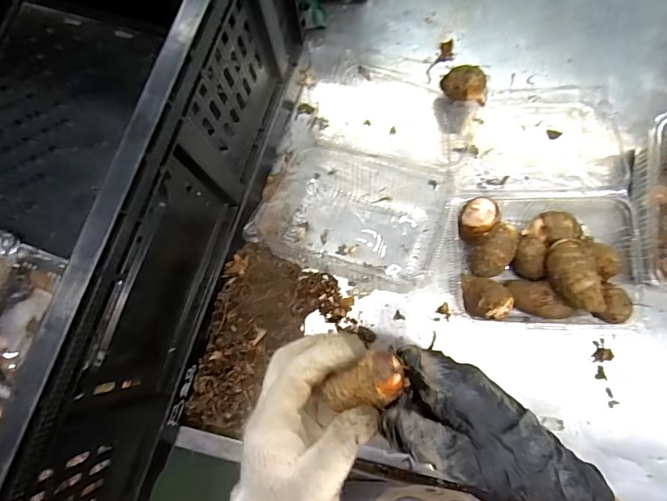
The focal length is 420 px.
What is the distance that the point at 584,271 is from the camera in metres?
0.375

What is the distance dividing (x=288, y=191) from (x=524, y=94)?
11.33 inches

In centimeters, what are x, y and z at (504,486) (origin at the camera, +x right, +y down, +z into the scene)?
(9.3, 12.8, 22.8)

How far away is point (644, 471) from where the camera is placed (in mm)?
412

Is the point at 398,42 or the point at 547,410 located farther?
the point at 398,42

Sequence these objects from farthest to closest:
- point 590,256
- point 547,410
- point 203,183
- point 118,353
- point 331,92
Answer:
1. point 331,92
2. point 547,410
3. point 590,256
4. point 203,183
5. point 118,353

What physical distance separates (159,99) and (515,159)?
378 millimetres

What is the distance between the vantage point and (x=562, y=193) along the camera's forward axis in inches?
16.16

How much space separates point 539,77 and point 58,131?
1.846 feet

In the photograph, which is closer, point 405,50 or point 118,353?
point 118,353

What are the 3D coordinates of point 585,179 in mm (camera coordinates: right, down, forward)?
(262, -74, 434)

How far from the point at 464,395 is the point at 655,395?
0.304 m

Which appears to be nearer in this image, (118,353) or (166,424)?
(118,353)

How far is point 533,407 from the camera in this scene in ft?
1.395

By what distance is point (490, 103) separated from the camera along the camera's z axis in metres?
0.477

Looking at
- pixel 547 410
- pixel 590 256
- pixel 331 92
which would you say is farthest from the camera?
pixel 331 92

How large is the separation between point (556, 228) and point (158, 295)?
1.220ft

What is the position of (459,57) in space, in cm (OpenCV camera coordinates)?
(14.5, -22.2, 48.2)

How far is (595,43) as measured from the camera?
18.91 inches

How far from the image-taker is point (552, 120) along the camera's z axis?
468 mm

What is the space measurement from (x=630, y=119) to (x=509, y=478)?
1.421ft

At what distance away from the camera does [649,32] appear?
1.580 feet

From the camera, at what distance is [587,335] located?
1.435 feet
